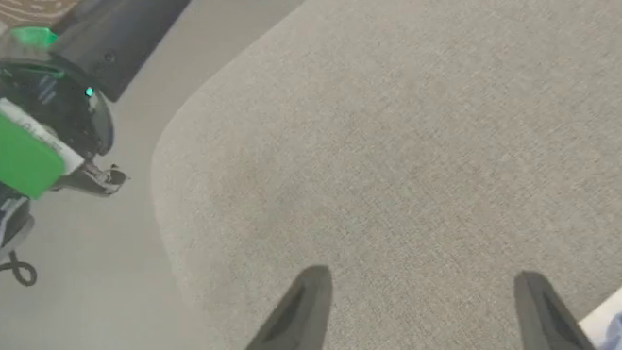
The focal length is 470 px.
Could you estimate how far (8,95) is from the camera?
0.611 feet

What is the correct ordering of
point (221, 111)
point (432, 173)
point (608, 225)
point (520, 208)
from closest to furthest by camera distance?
point (608, 225) < point (520, 208) < point (432, 173) < point (221, 111)

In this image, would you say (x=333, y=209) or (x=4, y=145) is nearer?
(x=4, y=145)

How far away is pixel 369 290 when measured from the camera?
0.896ft

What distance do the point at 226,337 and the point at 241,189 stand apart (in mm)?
117

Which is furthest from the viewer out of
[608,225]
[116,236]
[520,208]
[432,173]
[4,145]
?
[116,236]

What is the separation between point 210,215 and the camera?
398 mm

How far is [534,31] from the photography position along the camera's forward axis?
30.9cm

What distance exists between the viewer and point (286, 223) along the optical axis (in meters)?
0.343

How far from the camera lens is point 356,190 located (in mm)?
318

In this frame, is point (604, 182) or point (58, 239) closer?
point (604, 182)

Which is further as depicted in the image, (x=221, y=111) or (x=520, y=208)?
(x=221, y=111)

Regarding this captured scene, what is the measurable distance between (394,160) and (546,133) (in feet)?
0.323

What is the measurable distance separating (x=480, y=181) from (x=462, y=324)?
0.285 ft

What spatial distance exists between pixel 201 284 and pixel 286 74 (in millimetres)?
191

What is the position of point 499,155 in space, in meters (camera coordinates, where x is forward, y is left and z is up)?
(0.269, -0.113, 0.013)

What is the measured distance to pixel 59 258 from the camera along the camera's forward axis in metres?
1.316

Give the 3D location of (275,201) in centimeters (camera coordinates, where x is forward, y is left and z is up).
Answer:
(35.9, 2.5, -2.0)

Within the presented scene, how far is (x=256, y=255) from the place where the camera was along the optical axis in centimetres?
34.7

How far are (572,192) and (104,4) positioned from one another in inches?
9.05

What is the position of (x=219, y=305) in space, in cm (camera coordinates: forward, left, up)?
(34.9, 6.5, -9.5)

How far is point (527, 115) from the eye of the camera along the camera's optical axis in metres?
0.274

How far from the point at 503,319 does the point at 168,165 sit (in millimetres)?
350
